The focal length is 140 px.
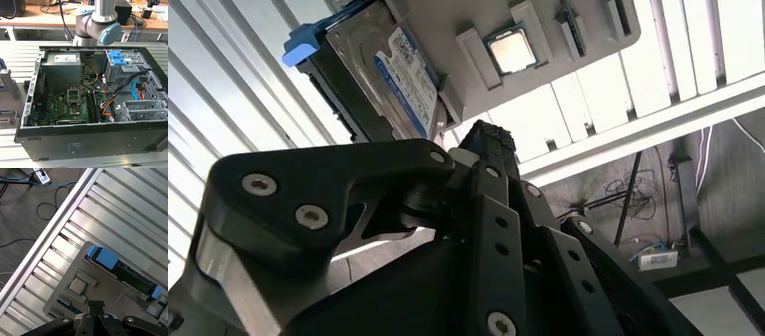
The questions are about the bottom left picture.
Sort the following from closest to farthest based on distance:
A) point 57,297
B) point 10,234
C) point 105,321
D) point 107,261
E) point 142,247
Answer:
point 105,321, point 107,261, point 57,297, point 142,247, point 10,234

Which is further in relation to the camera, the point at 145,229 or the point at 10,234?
the point at 10,234

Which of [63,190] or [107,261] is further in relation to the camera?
[63,190]

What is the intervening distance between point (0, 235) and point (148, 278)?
1.25 m

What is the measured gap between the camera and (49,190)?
1216mm

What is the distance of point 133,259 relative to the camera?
350mm

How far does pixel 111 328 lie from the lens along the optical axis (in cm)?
9.3

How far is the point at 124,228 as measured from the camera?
354 mm

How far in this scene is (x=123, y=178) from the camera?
36.0 centimetres

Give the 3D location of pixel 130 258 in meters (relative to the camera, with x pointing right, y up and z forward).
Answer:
(0.118, -0.017, 0.350)

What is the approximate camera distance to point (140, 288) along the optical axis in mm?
193

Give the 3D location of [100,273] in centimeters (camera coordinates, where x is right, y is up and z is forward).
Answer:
(4.0, -5.3, 33.8)

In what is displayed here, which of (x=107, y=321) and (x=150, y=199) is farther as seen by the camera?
(x=150, y=199)

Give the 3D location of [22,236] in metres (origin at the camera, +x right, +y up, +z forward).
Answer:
(-0.532, 0.131, 1.200)

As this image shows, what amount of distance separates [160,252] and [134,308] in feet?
0.61

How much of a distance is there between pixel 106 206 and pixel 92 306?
11.02 inches

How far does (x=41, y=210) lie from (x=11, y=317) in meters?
1.03

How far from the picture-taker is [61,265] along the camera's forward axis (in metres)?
0.35

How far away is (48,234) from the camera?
0.36m

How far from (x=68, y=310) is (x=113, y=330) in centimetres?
26.7

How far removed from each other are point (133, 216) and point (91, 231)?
0.382ft

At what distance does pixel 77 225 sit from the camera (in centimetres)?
35.5

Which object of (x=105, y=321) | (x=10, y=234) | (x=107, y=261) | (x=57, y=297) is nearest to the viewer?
(x=105, y=321)
